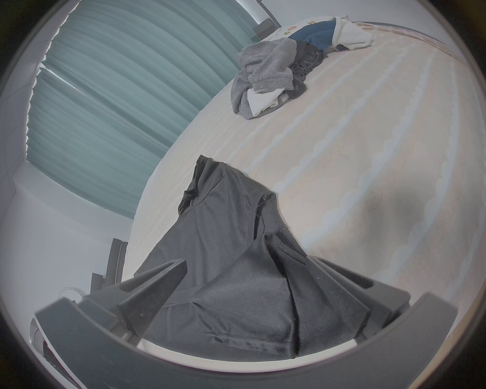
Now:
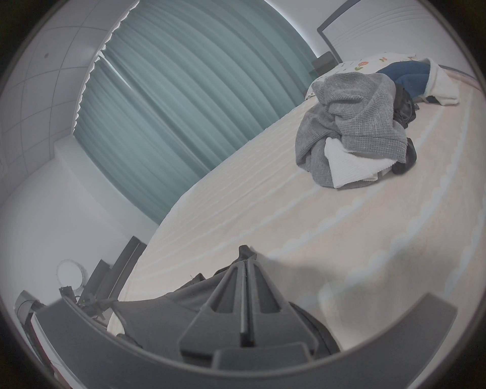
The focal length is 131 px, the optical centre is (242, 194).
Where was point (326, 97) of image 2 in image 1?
[242, 63]
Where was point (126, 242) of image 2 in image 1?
[110, 247]
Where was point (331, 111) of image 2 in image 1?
[247, 71]
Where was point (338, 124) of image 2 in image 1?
[248, 78]
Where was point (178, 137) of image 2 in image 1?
[131, 124]
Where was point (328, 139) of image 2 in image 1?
[249, 89]
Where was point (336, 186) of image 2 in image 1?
[254, 115]
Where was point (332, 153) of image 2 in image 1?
[250, 96]
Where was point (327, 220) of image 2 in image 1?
[251, 134]
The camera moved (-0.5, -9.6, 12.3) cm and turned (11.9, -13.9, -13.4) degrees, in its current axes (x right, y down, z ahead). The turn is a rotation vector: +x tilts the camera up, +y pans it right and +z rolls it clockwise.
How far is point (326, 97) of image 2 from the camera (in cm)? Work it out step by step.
In image 1: (242, 63)
Lens distortion: too large to triangulate
Estimated depth ≈ 16.6 cm
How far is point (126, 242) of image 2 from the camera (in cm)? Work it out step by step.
In image 1: (110, 247)
Lens distortion: too large to triangulate
Estimated depth ≈ 163.8 cm
